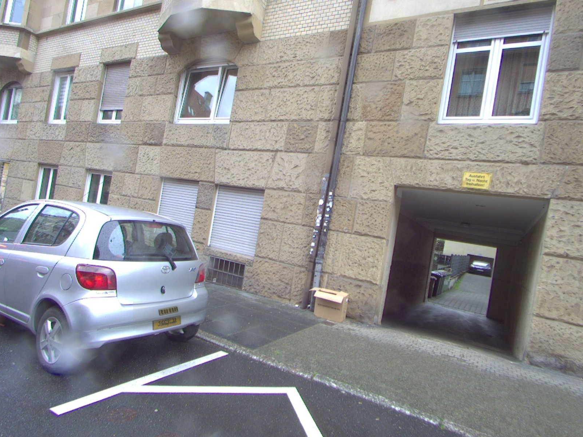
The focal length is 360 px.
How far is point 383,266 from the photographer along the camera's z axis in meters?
6.28

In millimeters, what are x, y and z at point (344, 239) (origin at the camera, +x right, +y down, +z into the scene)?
(973, 372, 6577)

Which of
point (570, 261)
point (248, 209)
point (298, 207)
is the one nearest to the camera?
point (570, 261)

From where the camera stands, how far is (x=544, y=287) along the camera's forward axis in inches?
200

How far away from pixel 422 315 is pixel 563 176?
660 cm

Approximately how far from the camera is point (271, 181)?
24.6 ft

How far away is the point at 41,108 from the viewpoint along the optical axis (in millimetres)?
12550

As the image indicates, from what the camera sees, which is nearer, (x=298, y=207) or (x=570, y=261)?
(x=570, y=261)

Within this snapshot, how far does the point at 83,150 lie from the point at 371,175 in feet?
29.8

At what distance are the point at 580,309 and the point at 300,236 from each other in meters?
4.34

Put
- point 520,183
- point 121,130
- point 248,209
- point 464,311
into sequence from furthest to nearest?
point 464,311, point 121,130, point 248,209, point 520,183

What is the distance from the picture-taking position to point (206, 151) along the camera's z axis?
27.9 feet

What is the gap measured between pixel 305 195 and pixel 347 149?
115 cm

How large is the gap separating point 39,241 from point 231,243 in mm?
4401

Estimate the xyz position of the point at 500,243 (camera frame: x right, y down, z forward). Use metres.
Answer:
(7.73, 0.90, 13.48)

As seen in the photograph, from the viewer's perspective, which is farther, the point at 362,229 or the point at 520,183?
the point at 362,229

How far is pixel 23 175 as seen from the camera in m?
12.8

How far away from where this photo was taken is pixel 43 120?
12.4 m

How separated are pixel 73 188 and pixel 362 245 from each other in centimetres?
943

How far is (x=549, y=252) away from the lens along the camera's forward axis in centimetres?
510

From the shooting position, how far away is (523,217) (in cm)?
749

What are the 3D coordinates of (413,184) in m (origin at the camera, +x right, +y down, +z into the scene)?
(2.04, -0.55, 6.09)

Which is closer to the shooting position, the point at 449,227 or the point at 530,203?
the point at 530,203
